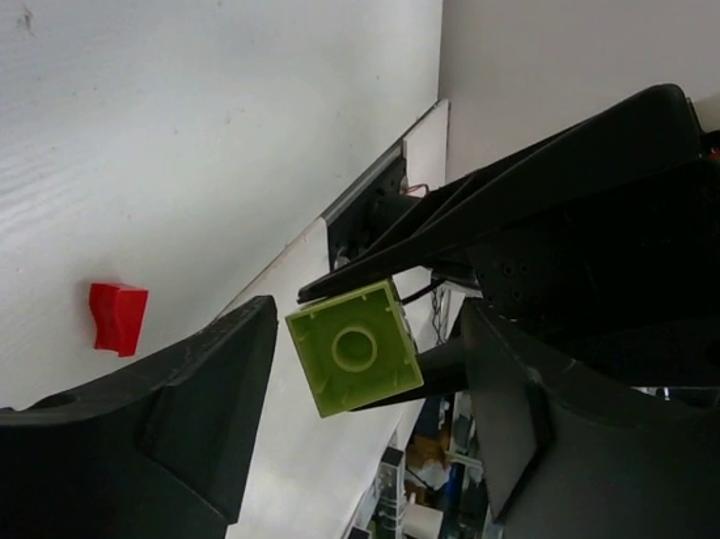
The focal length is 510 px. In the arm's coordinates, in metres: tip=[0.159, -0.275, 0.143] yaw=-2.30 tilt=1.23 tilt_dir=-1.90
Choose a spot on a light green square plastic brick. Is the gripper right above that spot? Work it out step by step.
Light green square plastic brick: pixel (354, 342)
Spot straight below the gripper: (372, 305)
Error right in the picture ≈ -0.004 m
Error up in the picture ≈ -0.013 m
Picture right, in the arm's axes = (cos(yaw), sin(yaw)) = (cos(-2.30), sin(-2.30)) = (-0.666, -0.746)
Picture up, in the arm's axes = (-sin(yaw), cos(yaw)) = (0.746, -0.666)
Move = error right × picture right + error up × picture up = -0.004 × (-0.666, -0.746) + (-0.013) × (0.746, -0.666) = (-0.007, 0.012) m
Target = tip + move = (0.159, -0.275) + (-0.007, 0.012) = (0.152, -0.263) m
Length of the move = √((-0.007)² + 0.012²) = 0.014 m
Lined up (within 0.02 m)? 0.014 < 0.02, so yes
